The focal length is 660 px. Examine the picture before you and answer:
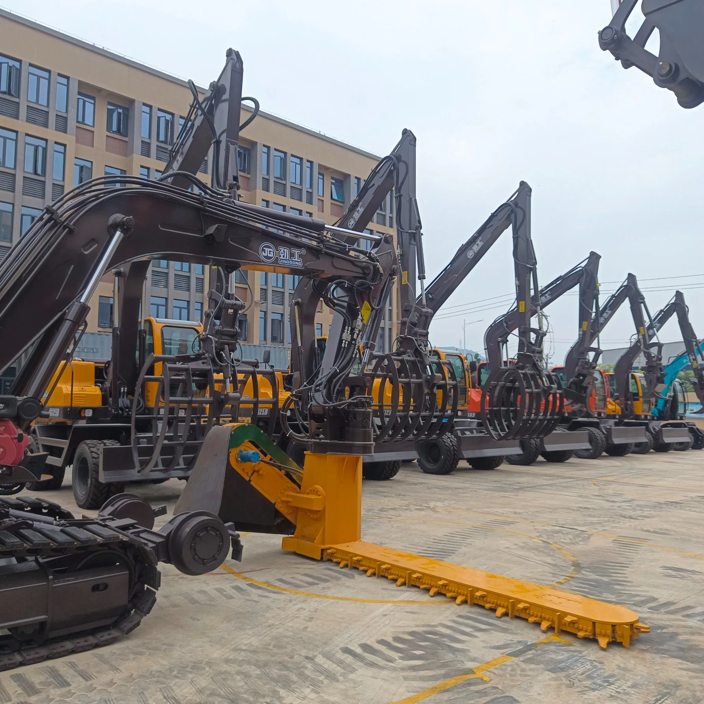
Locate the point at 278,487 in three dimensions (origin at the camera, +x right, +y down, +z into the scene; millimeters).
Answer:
(-695, 1290, 6293)

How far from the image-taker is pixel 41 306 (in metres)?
4.46

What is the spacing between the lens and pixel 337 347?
8.14 meters

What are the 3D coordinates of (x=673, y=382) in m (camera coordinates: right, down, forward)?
(10.69, 1.00, 22.08)

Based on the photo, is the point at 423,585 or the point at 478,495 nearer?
the point at 423,585

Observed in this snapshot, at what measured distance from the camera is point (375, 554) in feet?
19.4

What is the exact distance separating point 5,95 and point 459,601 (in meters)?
30.1

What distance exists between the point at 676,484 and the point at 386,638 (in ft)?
35.2

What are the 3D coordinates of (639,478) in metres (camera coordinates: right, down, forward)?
(6.07, 2.66, 13.99)

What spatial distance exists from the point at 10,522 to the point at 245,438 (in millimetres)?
2398

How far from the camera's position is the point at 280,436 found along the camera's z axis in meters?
10.9

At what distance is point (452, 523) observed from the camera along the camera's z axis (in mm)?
8273

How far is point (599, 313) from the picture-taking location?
62.2 feet

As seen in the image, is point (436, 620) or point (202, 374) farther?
point (202, 374)

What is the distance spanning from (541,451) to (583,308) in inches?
186

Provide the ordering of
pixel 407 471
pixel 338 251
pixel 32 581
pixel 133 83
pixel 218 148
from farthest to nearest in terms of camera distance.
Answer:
pixel 133 83 > pixel 407 471 > pixel 218 148 > pixel 338 251 > pixel 32 581

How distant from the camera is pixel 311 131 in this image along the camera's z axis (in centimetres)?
3738

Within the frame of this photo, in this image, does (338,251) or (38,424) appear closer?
(338,251)

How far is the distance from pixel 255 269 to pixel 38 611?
372 centimetres

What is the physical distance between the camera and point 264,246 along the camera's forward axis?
20.6 feet

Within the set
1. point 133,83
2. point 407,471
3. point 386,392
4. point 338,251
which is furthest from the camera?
point 133,83

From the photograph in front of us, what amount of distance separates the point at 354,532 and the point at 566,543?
8.31 feet

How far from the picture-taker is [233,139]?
9477 millimetres
